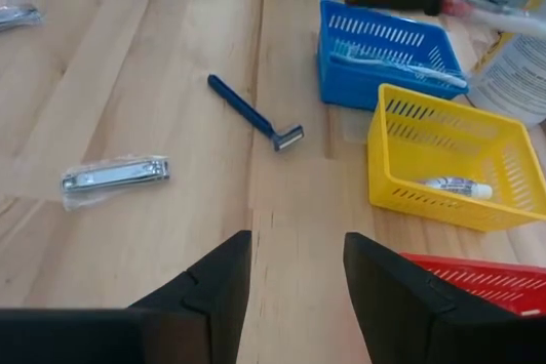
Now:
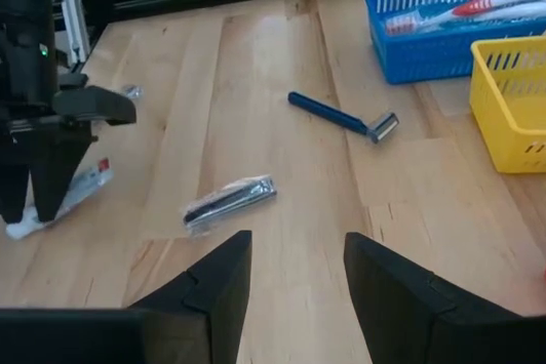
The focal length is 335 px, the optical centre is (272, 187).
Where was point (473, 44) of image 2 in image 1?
[381, 85]
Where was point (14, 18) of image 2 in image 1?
moved
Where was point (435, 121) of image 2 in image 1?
[335, 143]
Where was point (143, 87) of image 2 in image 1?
[46, 14]
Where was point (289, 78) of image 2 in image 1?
[215, 58]
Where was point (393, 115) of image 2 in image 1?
[300, 127]
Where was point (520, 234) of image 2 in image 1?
hidden
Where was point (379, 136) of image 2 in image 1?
[281, 145]
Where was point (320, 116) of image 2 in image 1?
[235, 108]
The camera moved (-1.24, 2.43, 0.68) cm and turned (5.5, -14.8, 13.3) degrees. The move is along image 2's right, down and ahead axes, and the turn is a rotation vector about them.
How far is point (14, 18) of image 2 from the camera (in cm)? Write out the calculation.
Match in image 1: it moved, so can't triangulate
Depth by eye: about 22.6 cm
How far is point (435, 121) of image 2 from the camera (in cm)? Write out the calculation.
Match in image 1: (335, 143)
Lens distortion: small
Without the rotation = (335, 143) rotated by (-5.5, 14.8, -13.3) degrees = (420, 148)
Parallax in y = 148 - 121 = 27 px
Pixels from centre = 148 - 187 = -39 px
Depth = (focal length * move down - pixels from centre * move ahead) / parallax = (335 * 2.43 - (-39) * 0.68) / 27 = (814.05 - (-26.52)) / 27 = 840.57 / 27 = 31.1 cm
